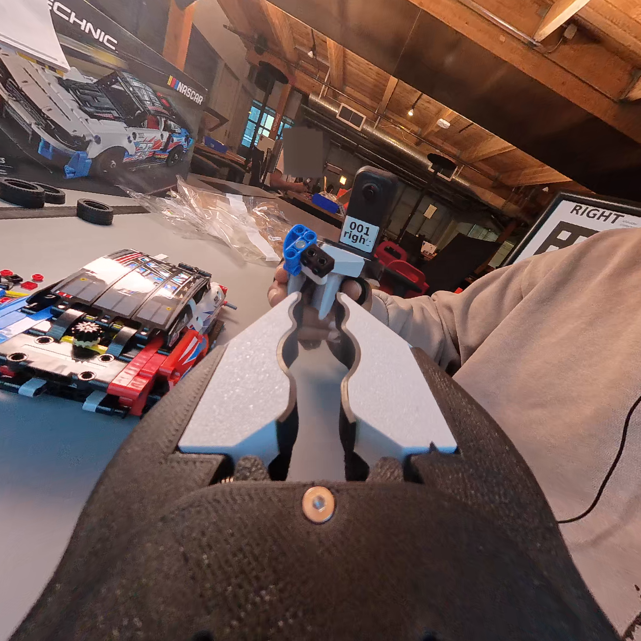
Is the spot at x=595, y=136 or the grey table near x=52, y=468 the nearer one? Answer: grey table near x=52, y=468
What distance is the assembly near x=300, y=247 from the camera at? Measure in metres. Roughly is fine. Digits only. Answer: 0.15
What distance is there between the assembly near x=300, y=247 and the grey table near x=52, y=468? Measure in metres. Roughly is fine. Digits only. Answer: 0.18
